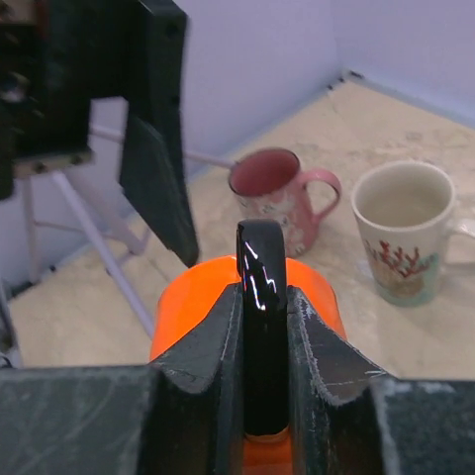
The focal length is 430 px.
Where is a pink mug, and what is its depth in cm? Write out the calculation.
Position in the image: (267, 178)
Endpoints: (245, 157), (320, 223)
Apparent size = sqrt((320 - 245)^2 + (223 - 157)^2) = 100 px
Real size: about 12.5 cm
Distance = focal length * real size / apparent size = 430 * 12.5 / 100 = 53.8 cm
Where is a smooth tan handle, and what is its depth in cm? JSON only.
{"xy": [465, 227], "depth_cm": 37.1}
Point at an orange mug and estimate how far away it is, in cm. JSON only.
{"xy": [270, 455], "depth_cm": 11.9}
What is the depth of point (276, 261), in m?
0.13
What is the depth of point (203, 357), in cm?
8.6
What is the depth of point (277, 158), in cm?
52.5
